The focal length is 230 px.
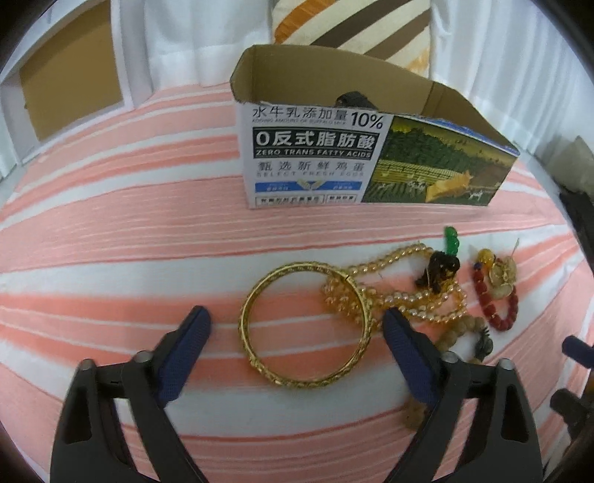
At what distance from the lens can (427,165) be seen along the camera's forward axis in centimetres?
14.5

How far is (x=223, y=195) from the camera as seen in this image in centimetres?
16.9

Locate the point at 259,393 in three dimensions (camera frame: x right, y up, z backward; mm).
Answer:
(-17, -72, -94)

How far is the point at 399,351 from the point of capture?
8.7 centimetres

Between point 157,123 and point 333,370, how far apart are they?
14.24 inches

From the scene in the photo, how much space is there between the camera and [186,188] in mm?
173

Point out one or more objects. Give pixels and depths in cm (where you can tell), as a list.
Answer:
- yellow bead strand [397, 294]
- open cardboard box [316, 160]: 13.6 cm
- gold bangle [306, 325]
- striped bed [111, 238]: 13.7 cm

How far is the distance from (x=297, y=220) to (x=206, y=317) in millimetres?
89

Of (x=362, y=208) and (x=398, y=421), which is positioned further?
(x=362, y=208)

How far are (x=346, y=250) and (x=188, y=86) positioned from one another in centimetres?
49.1

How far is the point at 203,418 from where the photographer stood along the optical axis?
0.268 feet

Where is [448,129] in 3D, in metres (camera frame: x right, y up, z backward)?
(0.106, 0.080, -0.116)

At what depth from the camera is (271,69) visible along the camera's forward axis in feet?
0.732

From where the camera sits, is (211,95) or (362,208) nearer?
(362,208)

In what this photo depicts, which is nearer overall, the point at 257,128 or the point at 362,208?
the point at 257,128

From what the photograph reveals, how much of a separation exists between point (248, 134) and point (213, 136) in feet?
0.477

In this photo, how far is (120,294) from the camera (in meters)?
0.113

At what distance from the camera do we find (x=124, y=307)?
109 mm
